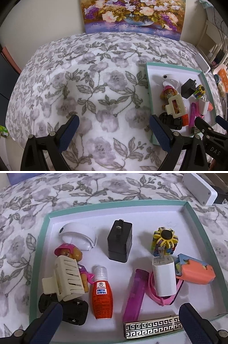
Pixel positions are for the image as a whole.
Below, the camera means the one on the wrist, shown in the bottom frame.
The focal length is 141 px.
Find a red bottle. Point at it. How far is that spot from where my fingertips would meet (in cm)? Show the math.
Where the fingertips would meet: pixel (120, 300), depth ≈ 12.9 cm
Red bottle: pixel (101, 297), depth ≈ 17.9 cm
Ahead = object depth - fingertip depth = 17.9 - 12.9 = 5.0 cm
Right of the fingertips ≈ -2.5 cm
Down from the fingertips ≈ 1.0 cm
Straight-line distance = √(ahead² + right² + down²) = √(5.0² + (-2.5)² + 1.0²) = 5.7 cm
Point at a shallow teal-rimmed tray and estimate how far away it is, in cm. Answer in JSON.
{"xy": [197, 227], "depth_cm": 23.8}
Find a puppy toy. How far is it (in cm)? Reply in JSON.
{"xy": [71, 251], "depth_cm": 19.6}
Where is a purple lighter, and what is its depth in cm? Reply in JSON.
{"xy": [135, 295], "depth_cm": 19.0}
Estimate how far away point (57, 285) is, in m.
0.167
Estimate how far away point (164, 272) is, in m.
0.158
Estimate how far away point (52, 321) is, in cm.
8.7
